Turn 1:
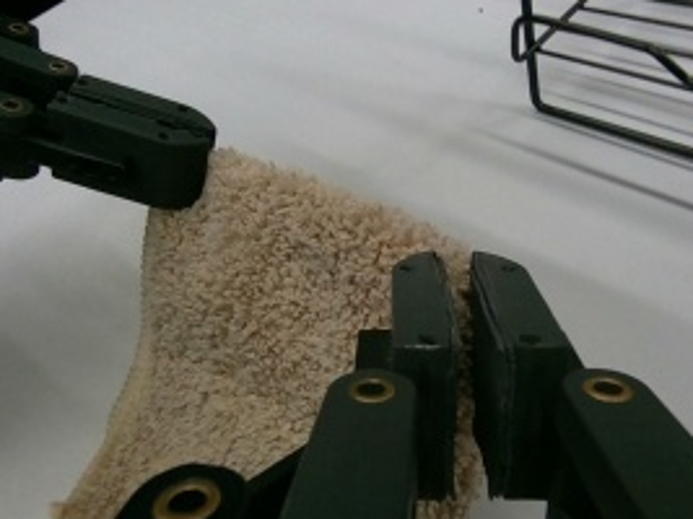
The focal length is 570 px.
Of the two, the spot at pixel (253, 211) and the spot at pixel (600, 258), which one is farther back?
spot at pixel (600, 258)
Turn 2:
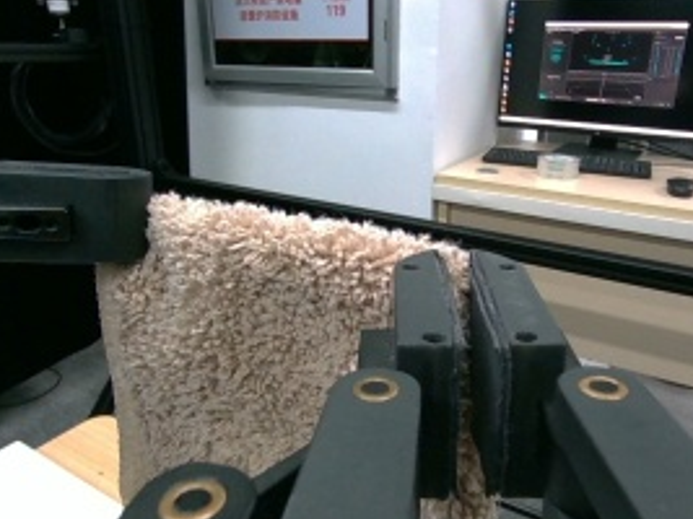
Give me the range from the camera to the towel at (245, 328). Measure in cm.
15.3
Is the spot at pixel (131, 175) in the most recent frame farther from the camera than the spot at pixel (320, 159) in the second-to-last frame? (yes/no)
no
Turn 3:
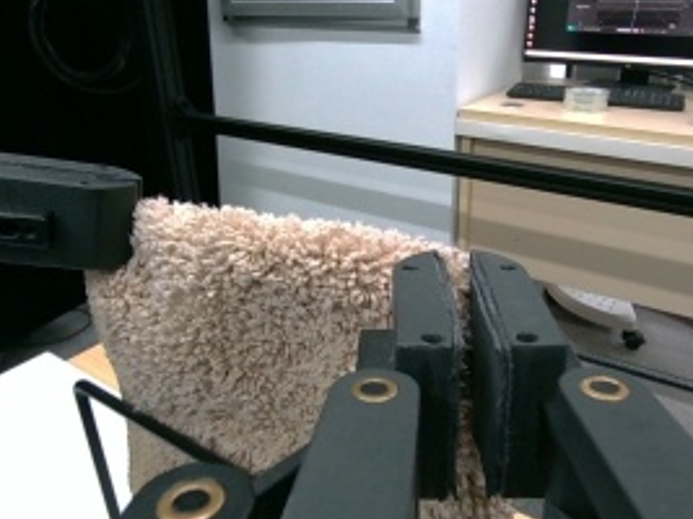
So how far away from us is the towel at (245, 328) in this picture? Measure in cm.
15.1
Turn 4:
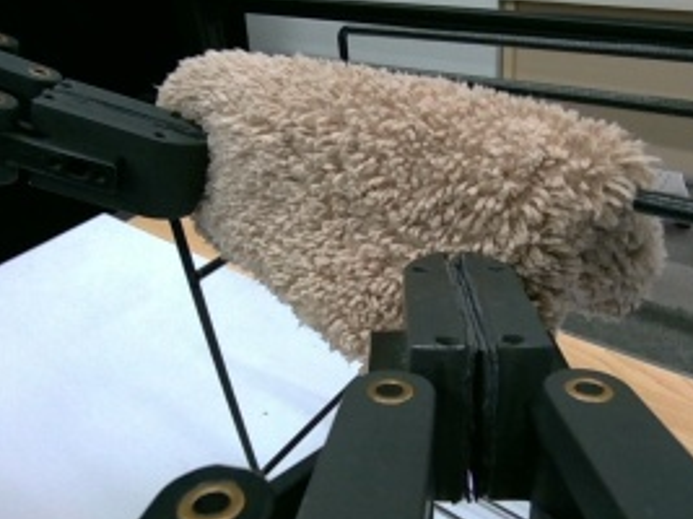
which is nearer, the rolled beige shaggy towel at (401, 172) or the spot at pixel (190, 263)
rolled beige shaggy towel at (401, 172)
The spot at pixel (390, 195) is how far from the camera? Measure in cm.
12.4
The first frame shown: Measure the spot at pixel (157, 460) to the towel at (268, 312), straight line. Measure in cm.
5.9
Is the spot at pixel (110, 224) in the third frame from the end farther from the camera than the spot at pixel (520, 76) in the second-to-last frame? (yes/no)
no
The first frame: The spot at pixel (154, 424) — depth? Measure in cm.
17.2
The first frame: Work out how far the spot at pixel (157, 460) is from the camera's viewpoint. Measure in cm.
16.9
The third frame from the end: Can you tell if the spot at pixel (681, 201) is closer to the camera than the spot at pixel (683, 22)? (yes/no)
yes
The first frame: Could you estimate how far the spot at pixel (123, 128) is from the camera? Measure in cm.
15.6
